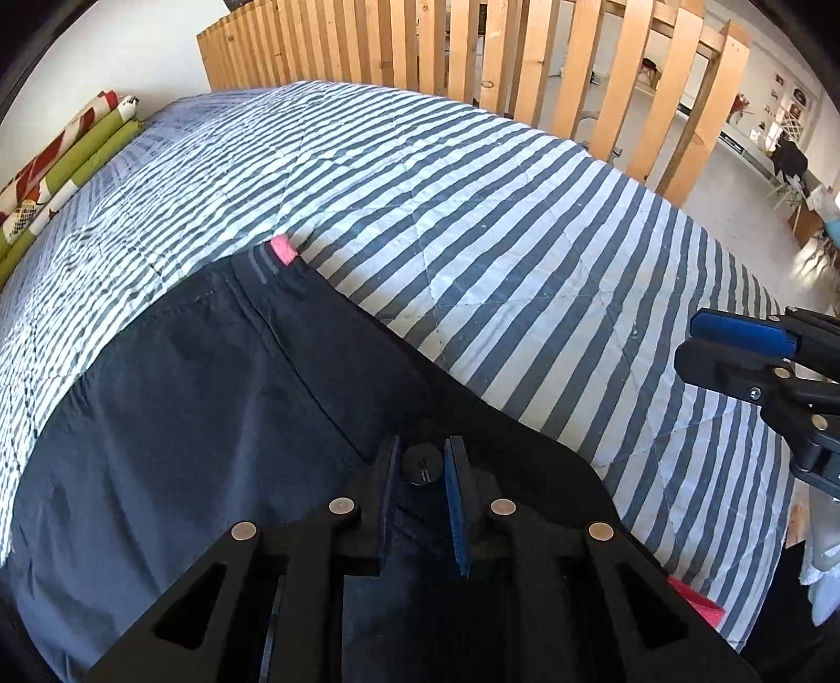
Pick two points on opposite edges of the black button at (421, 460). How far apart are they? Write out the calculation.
True size ~ 1.6 cm
Edges: (420, 443), (424, 486)
Size in the image = sqrt((424 - 420)**2 + (486 - 443)**2) = 43 px
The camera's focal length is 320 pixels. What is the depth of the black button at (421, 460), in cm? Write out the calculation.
Distance = focal length * true size / size in the image = 320 * 1.6 / 43 = 11.9 cm
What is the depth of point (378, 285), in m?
0.172
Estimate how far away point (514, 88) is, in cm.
28.3
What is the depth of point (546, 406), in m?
0.140
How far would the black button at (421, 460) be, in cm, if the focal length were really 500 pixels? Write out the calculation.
Distance = focal length * true size / size in the image = 500 * 1.6 / 43 = 18.6 cm
